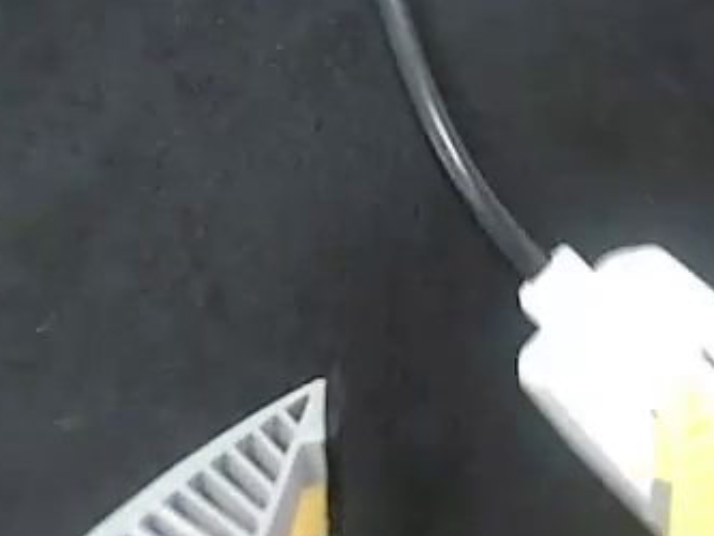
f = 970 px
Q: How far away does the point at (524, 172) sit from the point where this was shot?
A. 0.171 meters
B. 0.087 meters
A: A. 0.171 meters
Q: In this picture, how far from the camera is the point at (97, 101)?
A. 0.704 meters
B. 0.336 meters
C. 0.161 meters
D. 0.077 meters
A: C. 0.161 meters
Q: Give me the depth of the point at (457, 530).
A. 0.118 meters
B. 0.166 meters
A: B. 0.166 meters
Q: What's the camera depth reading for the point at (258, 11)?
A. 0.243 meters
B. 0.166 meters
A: B. 0.166 meters
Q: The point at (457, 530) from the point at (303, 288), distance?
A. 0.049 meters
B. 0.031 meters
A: A. 0.049 meters
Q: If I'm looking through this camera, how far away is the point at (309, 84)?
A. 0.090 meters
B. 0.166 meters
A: B. 0.166 meters
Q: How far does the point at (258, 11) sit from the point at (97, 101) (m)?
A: 0.031 meters
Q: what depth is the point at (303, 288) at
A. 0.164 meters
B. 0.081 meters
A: A. 0.164 meters
